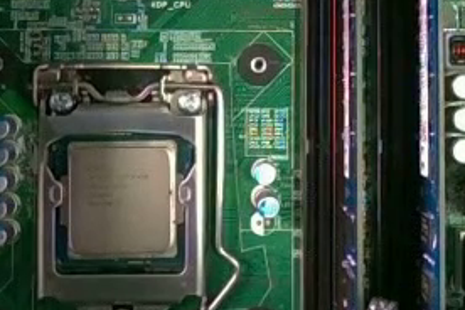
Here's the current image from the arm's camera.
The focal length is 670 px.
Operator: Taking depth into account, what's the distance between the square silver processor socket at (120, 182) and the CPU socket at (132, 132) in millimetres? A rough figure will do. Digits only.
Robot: 14
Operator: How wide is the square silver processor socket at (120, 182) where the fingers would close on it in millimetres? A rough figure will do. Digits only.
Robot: 30
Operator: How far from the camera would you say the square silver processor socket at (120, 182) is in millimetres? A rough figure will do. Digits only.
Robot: 185
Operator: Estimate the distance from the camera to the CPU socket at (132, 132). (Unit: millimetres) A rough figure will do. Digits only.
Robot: 186
